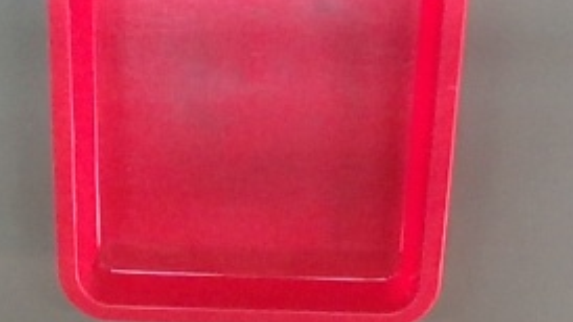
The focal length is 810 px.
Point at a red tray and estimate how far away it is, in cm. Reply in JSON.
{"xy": [264, 76], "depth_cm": 55.3}
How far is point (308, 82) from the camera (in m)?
0.553
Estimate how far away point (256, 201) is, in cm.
57.5
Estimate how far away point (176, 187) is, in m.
0.573
